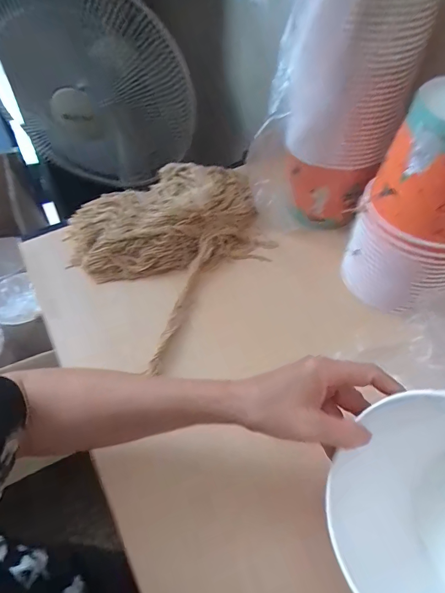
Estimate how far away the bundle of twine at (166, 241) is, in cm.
64.2
